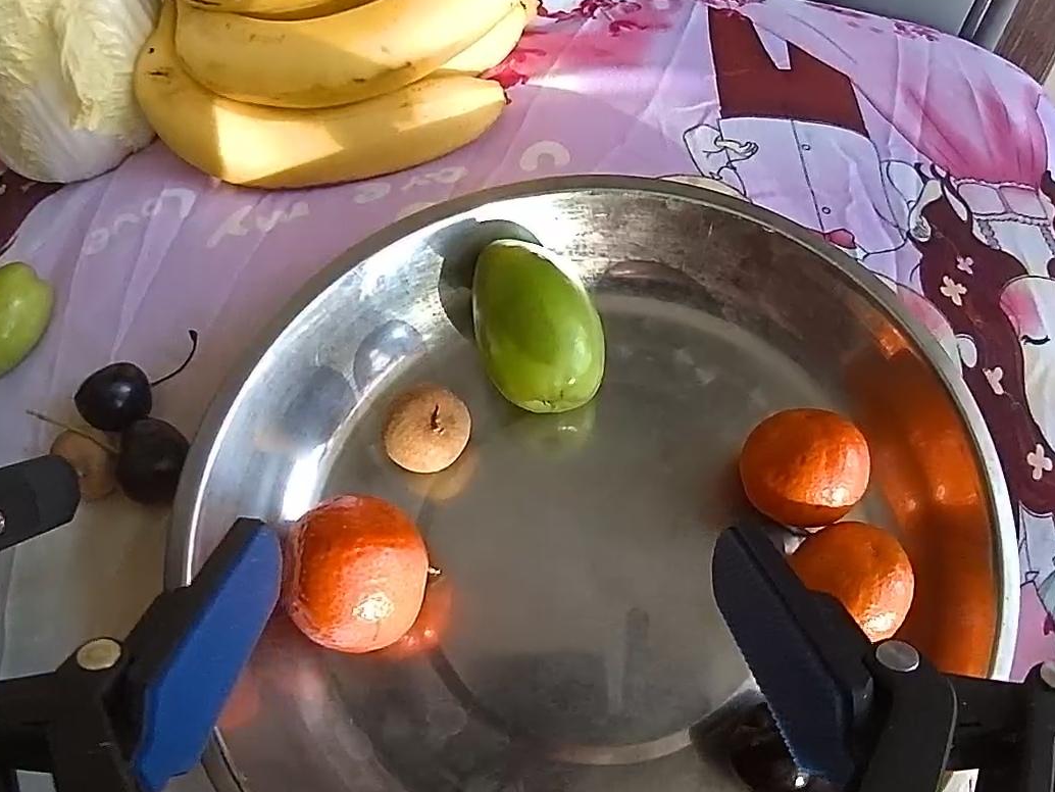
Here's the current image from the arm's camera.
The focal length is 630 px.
How far away does the steel plate seen at (583, 715) sit from the point where this was shot? Answer in inches. Return JSON.
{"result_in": 5.8}
Please determine how far apart the small brown longan seen at (426, 430) and the steel plate seen at (583, 715) are. Answer in inches. Return JSON.
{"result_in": 3.6}
How wide is the small brown longan seen at (426, 430) from the gripper's point of view? Answer in inches. Return JSON.
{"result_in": 0.9}
i need the depth for the small brown longan seen at (426, 430)
Answer in inches. Return JSON.
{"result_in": 6.7}
